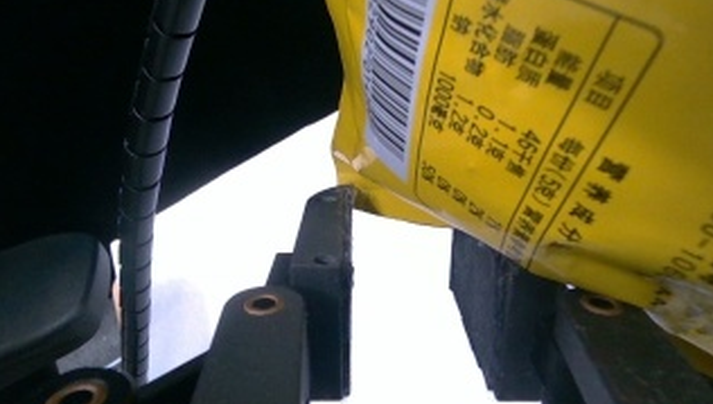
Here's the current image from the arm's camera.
Seen from the camera, of the surface at 630,355 and the surface at 190,199 the further one is the surface at 190,199.
The estimated depth of the surface at 531,317 from the camera is 7.9 centimetres.
Checking the surface at 265,10 against the surface at 653,253, the one with less depth is the surface at 653,253.
The surface at 50,357 has a depth from the camera of 24.1 centimetres.
From the viewpoint of this photo, the surface at 276,301 is 7.2 centimetres away.
distance from the surface at 653,253 to the surface at 276,301 is roughly 5.1 centimetres
The 3D distance between the surface at 190,199 and the surface at 531,317 comes to 35.4 centimetres.
